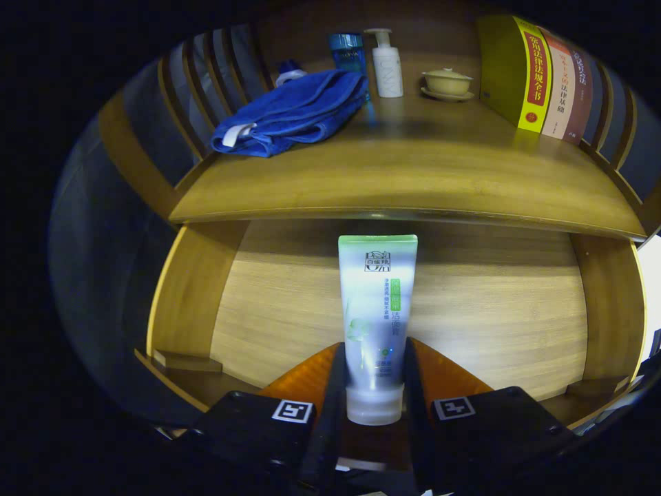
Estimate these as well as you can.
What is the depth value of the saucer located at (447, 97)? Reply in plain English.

25.7cm or so.

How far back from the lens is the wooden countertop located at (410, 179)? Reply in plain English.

15.9cm from the camera.

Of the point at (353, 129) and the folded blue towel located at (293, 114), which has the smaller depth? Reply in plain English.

the folded blue towel located at (293, 114)

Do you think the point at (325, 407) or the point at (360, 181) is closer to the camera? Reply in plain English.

It looks like the point at (325, 407) is nearer.

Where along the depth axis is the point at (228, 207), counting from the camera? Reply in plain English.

The depth is 20.2cm.

